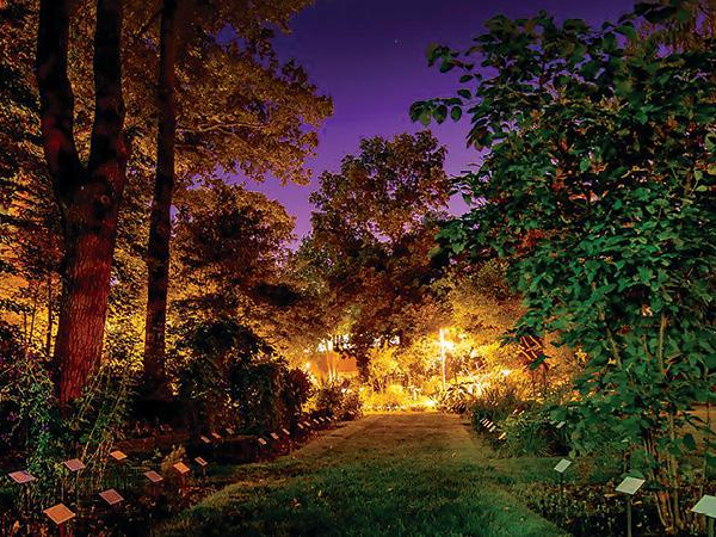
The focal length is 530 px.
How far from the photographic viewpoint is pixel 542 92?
10.3 feet

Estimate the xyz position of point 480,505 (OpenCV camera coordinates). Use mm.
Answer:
(1180, 2299, 5212)

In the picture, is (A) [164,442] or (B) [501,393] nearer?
(A) [164,442]

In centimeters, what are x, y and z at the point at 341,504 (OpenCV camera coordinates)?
(-17, 243, 545)

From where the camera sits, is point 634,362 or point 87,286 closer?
point 634,362

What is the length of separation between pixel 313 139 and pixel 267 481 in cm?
1167

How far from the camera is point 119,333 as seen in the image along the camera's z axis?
892cm

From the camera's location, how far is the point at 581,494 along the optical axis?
5124 millimetres

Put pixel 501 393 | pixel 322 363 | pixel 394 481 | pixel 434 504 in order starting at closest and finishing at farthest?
pixel 434 504, pixel 394 481, pixel 501 393, pixel 322 363

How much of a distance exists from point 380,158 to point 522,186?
26.9 meters

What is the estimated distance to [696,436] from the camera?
976cm

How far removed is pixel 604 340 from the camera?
10.3 ft

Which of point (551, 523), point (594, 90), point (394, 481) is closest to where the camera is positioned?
point (594, 90)

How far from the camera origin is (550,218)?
3.28m

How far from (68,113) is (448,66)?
6.03 m

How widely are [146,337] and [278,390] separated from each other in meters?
2.87

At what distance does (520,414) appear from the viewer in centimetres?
954

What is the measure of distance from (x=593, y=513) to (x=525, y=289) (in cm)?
230

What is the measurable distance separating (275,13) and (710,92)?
12.6 m

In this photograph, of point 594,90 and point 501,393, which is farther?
point 501,393

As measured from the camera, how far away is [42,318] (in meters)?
12.7

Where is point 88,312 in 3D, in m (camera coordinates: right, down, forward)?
(-3.50, 0.57, 6.68)

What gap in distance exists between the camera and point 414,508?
5.19 metres
